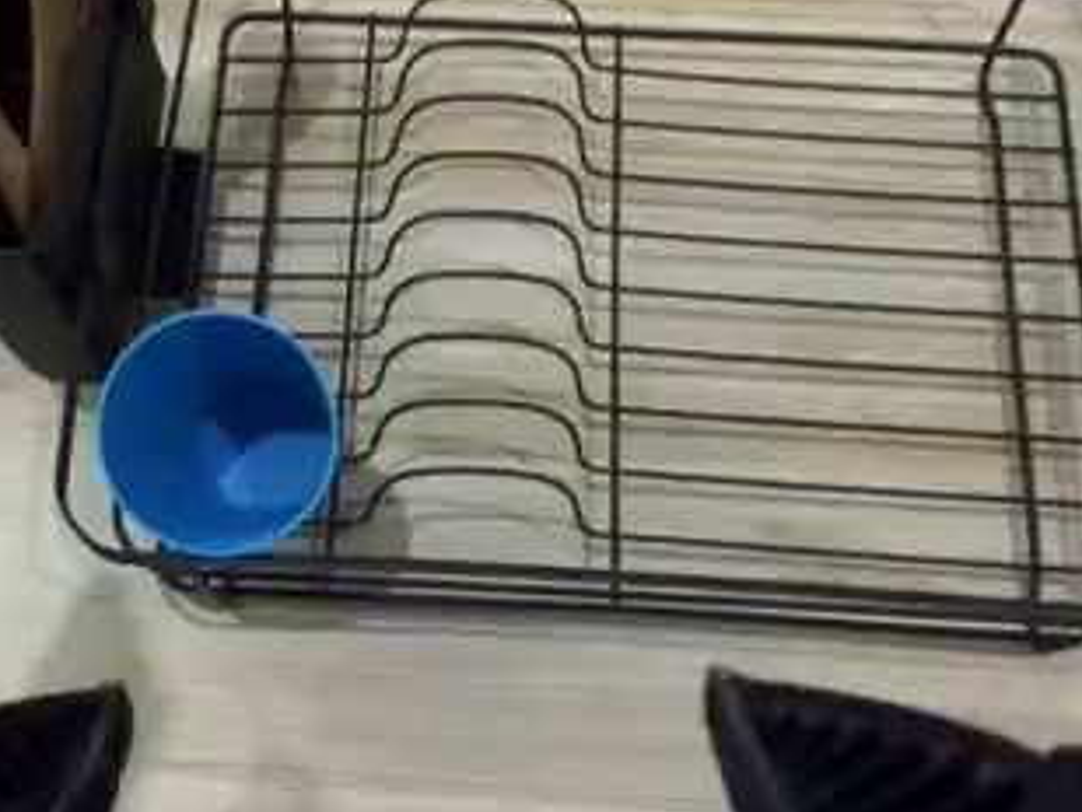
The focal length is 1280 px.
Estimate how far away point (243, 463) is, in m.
0.484
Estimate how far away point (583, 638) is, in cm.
48.7
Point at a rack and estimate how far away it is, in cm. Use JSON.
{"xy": [730, 281], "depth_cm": 53.5}
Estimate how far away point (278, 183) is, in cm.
54.9
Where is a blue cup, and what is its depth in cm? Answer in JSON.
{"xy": [218, 414], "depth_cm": 46.3}
